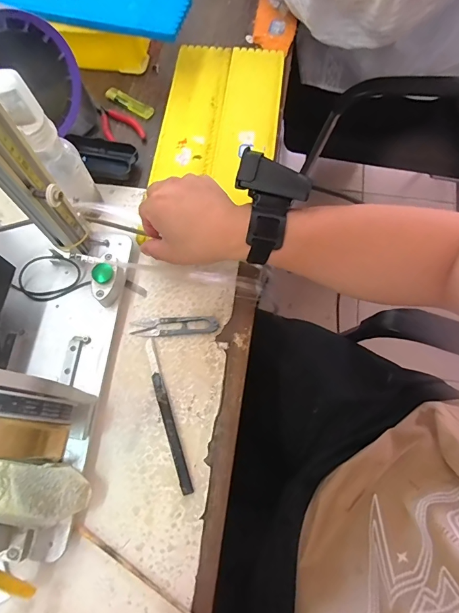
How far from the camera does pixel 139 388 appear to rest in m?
0.420

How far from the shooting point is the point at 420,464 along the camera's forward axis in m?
0.370

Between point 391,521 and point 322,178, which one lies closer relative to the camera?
point 391,521

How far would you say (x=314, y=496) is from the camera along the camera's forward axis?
46.7cm

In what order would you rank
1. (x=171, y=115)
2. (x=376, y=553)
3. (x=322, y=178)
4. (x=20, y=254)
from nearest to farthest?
(x=376, y=553) → (x=20, y=254) → (x=171, y=115) → (x=322, y=178)

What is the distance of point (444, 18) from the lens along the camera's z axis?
555 mm

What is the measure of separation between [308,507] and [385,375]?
196 mm

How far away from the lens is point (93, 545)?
14.65 inches

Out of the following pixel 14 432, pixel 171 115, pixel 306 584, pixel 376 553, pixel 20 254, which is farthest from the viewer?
pixel 171 115

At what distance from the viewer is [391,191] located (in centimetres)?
129.9

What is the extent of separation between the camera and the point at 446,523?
10.73 inches

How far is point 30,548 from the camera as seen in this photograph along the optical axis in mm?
351

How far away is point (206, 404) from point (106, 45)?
54.4cm

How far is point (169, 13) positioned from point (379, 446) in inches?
24.57

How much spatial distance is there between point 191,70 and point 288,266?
0.379 meters

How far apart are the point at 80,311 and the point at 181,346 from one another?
124 millimetres

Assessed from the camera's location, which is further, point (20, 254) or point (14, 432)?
point (20, 254)

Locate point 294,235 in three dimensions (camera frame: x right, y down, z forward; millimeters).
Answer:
(64, -70, 367)

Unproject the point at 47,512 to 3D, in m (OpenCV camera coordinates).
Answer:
(-0.178, 0.200, 0.360)

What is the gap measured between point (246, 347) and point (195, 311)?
76mm

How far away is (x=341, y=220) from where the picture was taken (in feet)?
1.169

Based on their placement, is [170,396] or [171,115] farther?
[171,115]

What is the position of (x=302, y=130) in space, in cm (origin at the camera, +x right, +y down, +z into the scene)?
(16.3, -39.6, 83.5)
